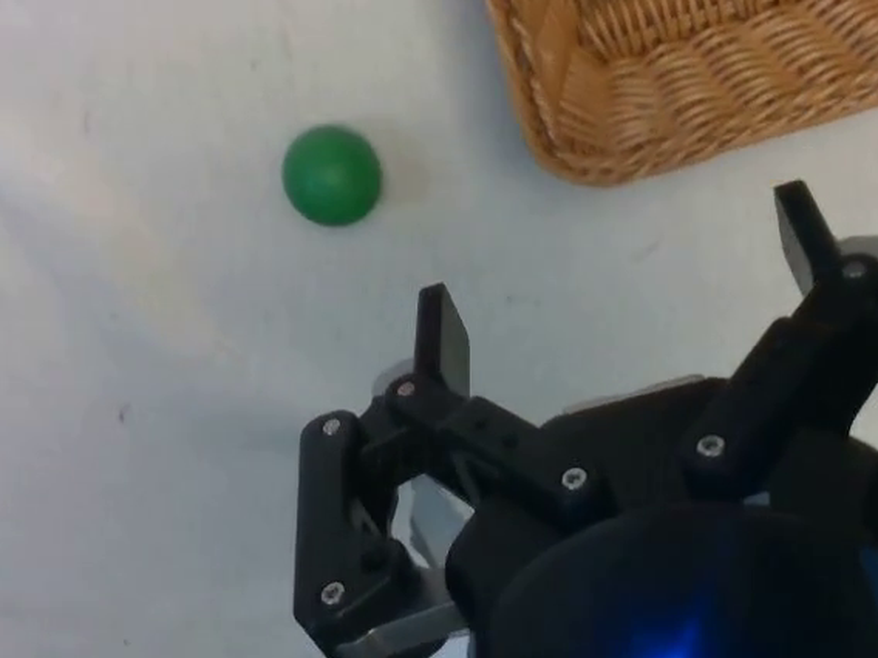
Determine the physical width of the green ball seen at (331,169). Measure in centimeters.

around 4.1cm

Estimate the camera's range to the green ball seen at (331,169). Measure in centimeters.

around 39.8cm

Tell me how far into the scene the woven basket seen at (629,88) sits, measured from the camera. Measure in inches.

around 15.3in

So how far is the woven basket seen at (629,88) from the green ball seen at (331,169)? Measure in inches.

around 5.1in

